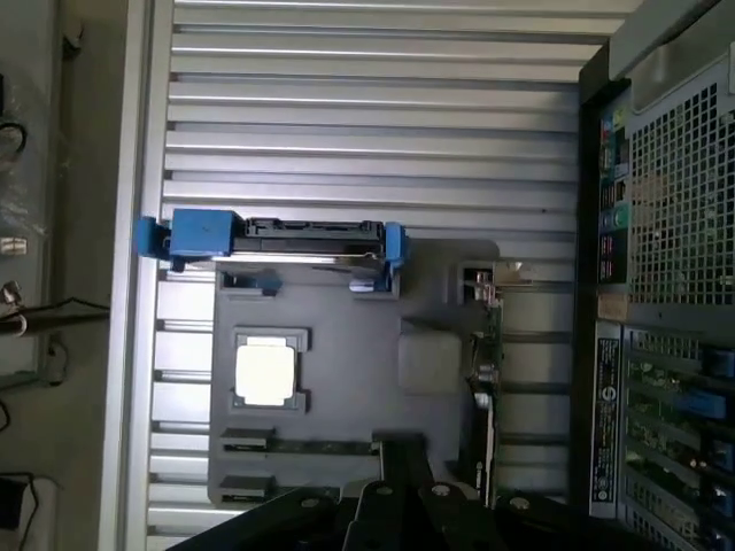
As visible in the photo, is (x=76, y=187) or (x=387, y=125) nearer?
(x=387, y=125)

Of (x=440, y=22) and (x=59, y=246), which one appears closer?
(x=440, y=22)

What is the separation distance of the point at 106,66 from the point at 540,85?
1.295 meters

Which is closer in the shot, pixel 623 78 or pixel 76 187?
pixel 623 78

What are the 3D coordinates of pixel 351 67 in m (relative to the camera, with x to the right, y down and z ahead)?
(-0.011, -0.170, 0.357)

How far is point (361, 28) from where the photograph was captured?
1.176ft

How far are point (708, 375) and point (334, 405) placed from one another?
0.230m

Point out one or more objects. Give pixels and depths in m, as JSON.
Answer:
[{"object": "gpu", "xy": [492, 390], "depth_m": 0.268}]

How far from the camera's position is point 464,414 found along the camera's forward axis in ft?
1.012

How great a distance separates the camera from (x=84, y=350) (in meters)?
1.208

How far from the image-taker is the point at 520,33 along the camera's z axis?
0.354 metres

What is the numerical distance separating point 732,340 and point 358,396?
22.7 cm

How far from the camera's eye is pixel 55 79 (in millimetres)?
1117

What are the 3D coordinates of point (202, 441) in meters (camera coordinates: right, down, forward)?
(-0.126, 0.124, 0.347)

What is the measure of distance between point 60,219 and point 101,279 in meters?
0.183

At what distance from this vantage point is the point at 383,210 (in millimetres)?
352

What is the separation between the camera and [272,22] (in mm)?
362

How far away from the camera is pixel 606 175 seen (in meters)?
0.318
